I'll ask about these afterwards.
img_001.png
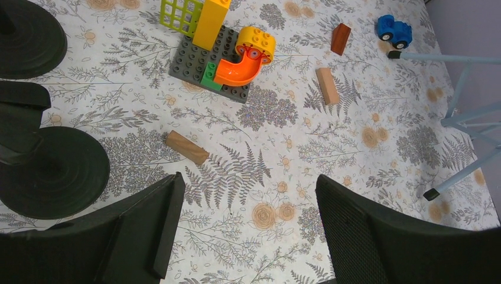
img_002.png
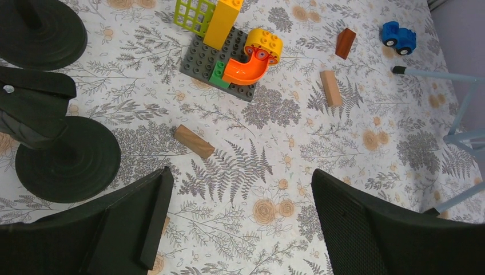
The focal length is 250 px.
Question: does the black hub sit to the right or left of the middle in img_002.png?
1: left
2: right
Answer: 1: left

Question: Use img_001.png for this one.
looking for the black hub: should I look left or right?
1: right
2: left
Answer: 2: left

